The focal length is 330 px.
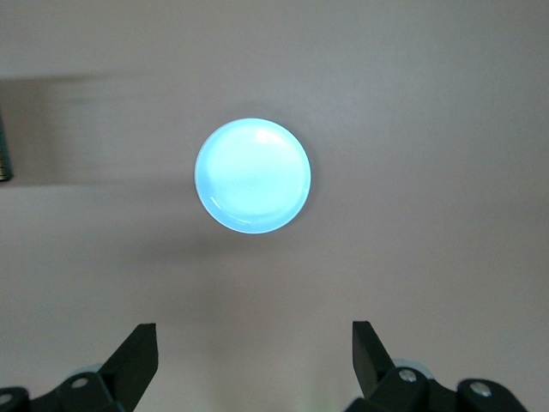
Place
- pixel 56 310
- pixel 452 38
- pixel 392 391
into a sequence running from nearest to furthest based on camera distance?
pixel 392 391
pixel 452 38
pixel 56 310

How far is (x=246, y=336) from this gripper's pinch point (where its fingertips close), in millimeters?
485

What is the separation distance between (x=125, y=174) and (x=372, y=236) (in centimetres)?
43.0

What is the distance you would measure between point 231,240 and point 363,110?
30.6cm

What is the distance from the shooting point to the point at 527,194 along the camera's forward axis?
0.548 m

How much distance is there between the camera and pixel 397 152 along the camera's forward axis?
1.764 feet

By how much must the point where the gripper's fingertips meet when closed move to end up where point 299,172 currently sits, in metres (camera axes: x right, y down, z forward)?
(0.049, -0.117, 0.381)

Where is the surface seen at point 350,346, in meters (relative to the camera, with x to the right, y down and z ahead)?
(0.137, 0.258, 0.614)

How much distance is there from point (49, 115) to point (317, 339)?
599mm

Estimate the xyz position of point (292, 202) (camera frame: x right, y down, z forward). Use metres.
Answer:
(0.026, -0.007, 0.556)

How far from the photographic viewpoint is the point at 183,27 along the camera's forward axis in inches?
19.81

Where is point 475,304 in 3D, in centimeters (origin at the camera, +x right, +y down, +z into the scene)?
(35.8, 17.4, 59.2)

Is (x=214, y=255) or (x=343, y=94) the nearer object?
(x=343, y=94)

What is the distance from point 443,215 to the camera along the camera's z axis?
558mm

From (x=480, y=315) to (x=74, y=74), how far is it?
0.804 meters

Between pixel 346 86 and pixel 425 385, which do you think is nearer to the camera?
pixel 425 385

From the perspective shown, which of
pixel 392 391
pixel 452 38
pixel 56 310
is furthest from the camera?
pixel 56 310

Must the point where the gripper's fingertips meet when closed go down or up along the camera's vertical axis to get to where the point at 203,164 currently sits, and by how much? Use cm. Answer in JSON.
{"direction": "up", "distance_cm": 13.0}

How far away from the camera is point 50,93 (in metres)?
0.526

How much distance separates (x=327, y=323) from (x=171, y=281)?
0.953ft

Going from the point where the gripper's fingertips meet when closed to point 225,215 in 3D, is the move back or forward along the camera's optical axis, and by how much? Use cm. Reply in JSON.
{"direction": "forward", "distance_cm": 39.8}

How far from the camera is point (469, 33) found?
49.8cm

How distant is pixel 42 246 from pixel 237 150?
1.274ft

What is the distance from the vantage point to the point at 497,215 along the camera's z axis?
557mm

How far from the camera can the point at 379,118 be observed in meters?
0.527

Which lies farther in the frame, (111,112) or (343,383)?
(343,383)

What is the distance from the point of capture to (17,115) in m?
0.534
